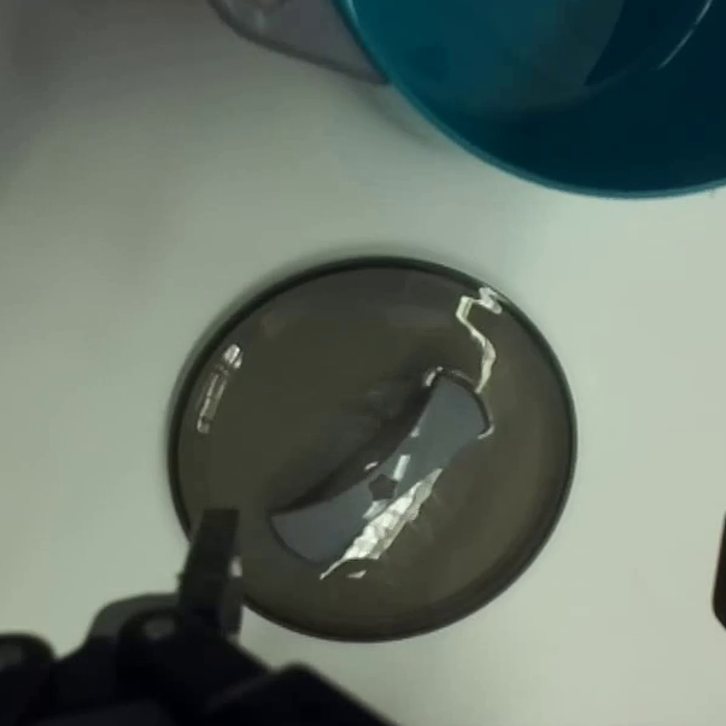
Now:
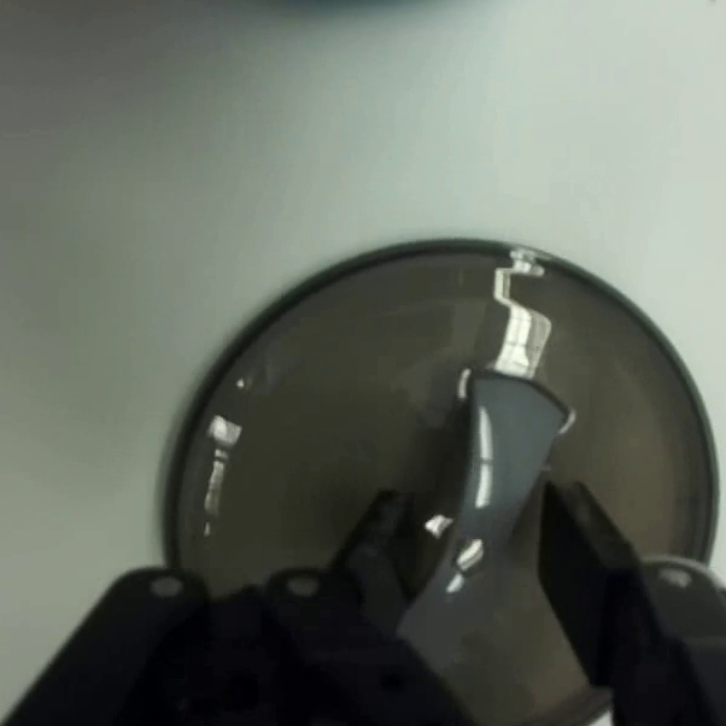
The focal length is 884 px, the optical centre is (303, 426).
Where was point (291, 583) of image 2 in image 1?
on the gripper
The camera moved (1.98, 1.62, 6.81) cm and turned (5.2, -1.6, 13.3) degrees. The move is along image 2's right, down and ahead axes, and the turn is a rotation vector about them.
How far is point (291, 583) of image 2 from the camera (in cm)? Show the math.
In image 1: it moves with the camera, so can't triangulate
Depth: about 12.6 cm
